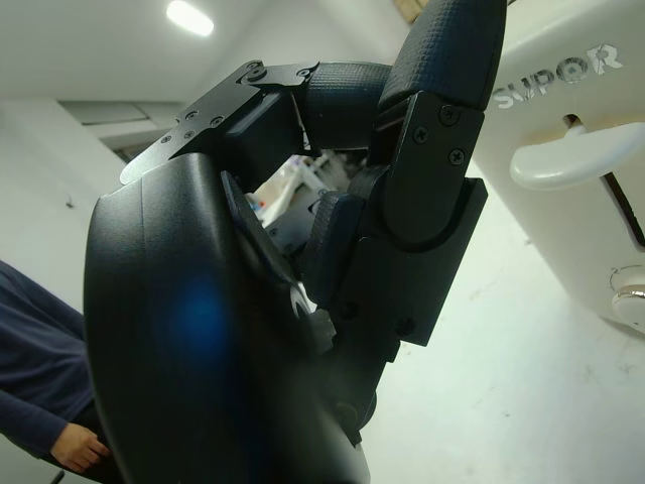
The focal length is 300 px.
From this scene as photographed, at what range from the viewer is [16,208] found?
162.4cm

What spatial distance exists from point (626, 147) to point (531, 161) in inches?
0.94

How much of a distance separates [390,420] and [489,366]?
0.081 meters

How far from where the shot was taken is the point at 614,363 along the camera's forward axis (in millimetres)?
151

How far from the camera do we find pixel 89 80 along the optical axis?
7.256 feet

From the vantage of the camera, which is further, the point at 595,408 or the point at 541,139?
the point at 595,408

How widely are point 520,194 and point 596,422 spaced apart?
11.7 centimetres

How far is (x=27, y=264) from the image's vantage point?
1.549m

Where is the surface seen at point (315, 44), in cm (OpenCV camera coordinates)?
(1.3, -194.6, 307.3)

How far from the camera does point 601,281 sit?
0.469 feet

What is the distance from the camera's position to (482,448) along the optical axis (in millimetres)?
167

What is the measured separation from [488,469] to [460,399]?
0.042m

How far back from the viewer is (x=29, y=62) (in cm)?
176.8

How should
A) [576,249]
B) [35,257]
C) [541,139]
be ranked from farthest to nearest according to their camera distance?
[35,257] > [576,249] > [541,139]

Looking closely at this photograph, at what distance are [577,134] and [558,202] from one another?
44 mm

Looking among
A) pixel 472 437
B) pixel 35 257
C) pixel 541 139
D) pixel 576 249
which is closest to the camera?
pixel 541 139

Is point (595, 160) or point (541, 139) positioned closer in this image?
point (595, 160)

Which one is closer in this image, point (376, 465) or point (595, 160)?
point (595, 160)

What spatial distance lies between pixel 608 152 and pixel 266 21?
378.2 centimetres

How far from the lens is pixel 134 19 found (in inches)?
82.05

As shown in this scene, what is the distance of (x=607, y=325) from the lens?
0.166m

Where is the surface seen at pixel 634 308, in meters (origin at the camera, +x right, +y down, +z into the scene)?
(0.134, 0.031, 0.122)

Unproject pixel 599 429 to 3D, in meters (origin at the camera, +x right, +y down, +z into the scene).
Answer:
(0.135, 0.093, 0.137)
